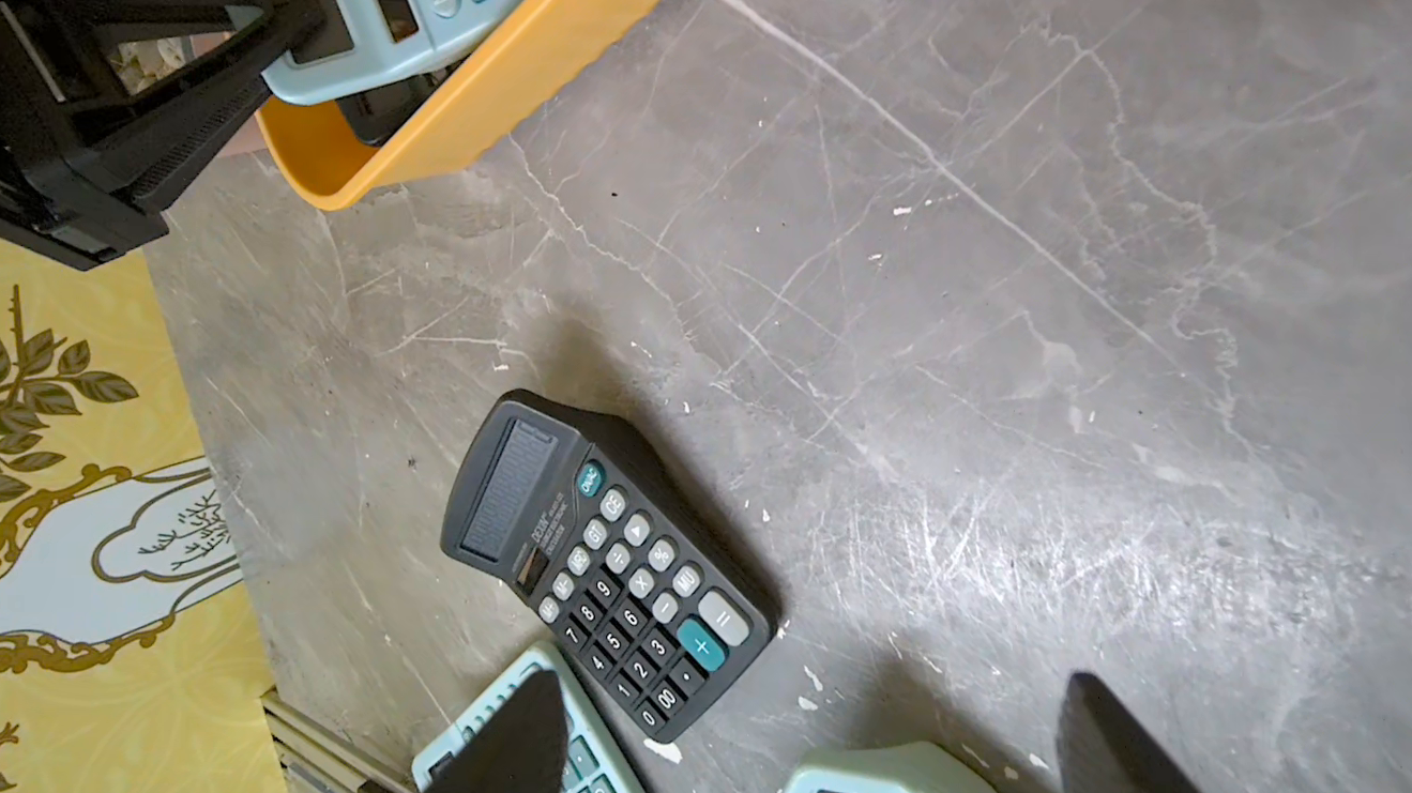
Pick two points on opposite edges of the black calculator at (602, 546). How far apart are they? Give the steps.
Real size ≈ 14.8 cm
Endpoints: (478, 433), (740, 673)
Size in the image = √((740 − 478)² + (673 − 433)²) = 355 px
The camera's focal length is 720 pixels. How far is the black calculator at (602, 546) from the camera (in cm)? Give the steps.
Depth = focal length × real size / size in the image = 720 × 14.8 / 355 = 30.0 cm
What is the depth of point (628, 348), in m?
0.318
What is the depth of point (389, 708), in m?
0.557
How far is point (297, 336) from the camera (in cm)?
50.7
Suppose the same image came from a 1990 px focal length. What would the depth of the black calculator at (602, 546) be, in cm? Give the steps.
Depth = focal length × real size / size in the image = 1990 × 14.8 / 355 = 83.0 cm
